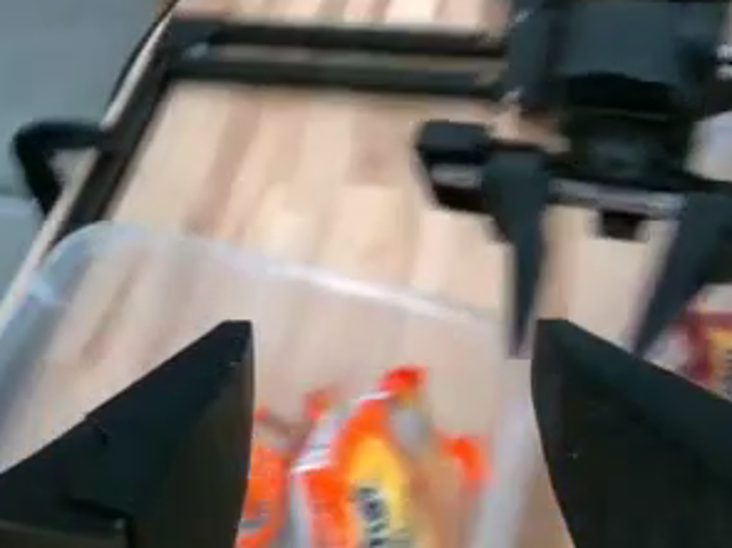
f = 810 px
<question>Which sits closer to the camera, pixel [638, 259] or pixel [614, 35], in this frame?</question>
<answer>Pixel [614, 35]</answer>
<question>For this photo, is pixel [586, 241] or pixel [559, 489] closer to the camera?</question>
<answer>Pixel [559, 489]</answer>
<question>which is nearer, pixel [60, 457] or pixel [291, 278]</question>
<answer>Pixel [60, 457]</answer>
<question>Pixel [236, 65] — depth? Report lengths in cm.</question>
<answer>72.4 centimetres</answer>
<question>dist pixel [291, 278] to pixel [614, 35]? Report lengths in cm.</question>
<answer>32.4 centimetres</answer>
